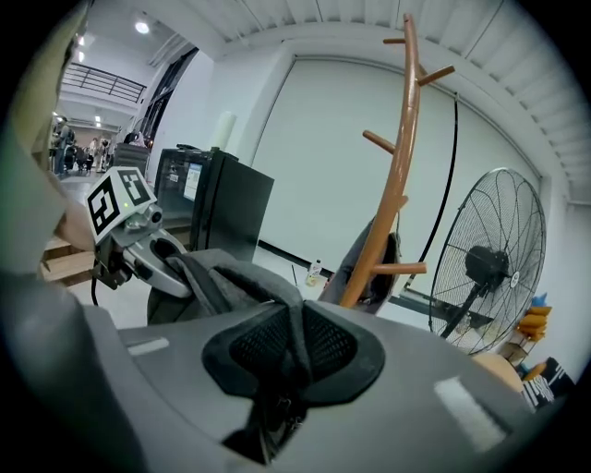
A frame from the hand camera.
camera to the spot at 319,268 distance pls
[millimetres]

1023 millimetres

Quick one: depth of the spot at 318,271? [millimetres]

1024 millimetres

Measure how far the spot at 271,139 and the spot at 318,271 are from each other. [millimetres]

1275 millimetres

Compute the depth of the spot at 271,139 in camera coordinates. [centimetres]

120.4 centimetres

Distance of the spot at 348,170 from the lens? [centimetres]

102.3 centimetres

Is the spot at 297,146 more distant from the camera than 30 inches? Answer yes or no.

yes

